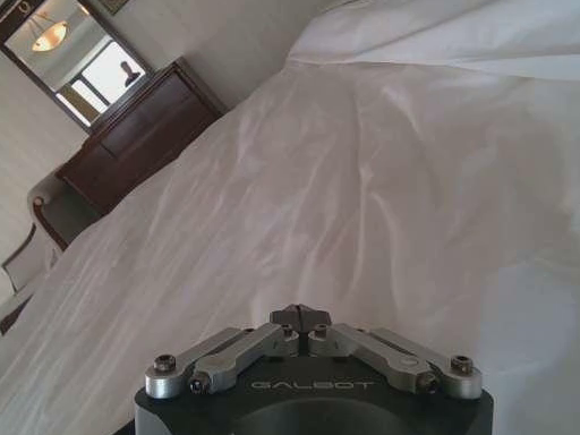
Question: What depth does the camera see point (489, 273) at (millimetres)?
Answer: 297 mm.

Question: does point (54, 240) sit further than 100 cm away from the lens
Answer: Yes.

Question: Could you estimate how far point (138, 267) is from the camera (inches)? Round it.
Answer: 33 in.

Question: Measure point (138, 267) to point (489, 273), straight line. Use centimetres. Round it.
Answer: 69 cm.

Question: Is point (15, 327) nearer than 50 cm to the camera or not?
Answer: No.

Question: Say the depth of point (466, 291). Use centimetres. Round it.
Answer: 30 cm.

